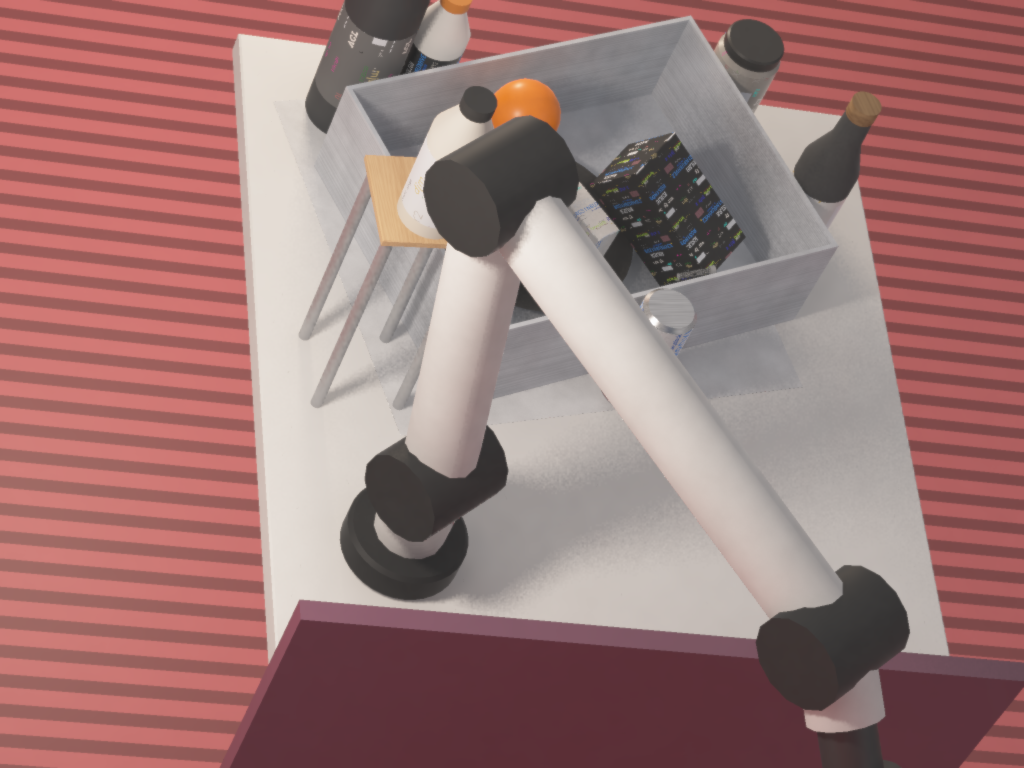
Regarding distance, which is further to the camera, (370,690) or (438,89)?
(438,89)

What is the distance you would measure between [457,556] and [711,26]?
6.196 ft

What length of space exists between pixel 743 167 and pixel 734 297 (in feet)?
0.58

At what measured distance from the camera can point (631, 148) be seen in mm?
3361

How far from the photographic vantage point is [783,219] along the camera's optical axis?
11.110ft

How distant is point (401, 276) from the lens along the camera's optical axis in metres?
3.24

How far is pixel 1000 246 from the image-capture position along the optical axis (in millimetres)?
4737

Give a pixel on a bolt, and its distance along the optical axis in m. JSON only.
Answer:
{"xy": [697, 272], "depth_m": 3.317}

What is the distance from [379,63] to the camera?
3.29 m

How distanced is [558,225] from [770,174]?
677 millimetres

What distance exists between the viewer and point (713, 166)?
3.47 metres

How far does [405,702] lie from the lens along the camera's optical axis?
3.02 m

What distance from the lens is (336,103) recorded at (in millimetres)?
3339

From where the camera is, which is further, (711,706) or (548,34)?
(548,34)

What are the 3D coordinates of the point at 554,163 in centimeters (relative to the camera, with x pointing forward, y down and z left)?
(275.8, -17.7, -3.4)

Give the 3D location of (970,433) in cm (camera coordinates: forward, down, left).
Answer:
(451.7, 6.5, -60.1)

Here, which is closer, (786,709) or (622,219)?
(786,709)

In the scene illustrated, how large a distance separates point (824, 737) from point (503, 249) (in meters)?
0.47
